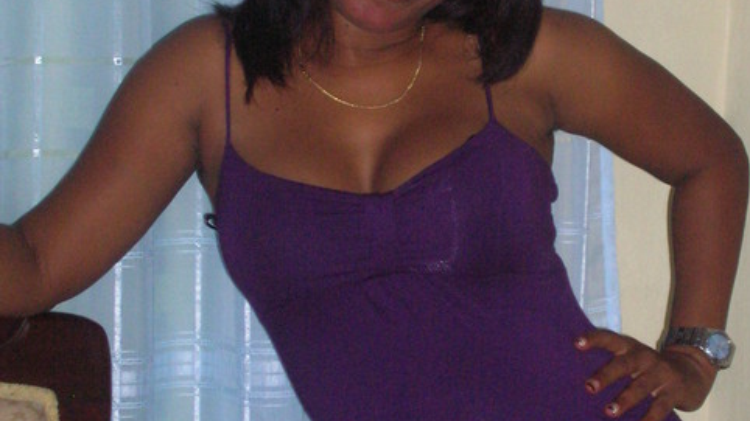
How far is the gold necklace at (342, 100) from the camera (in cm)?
235.5
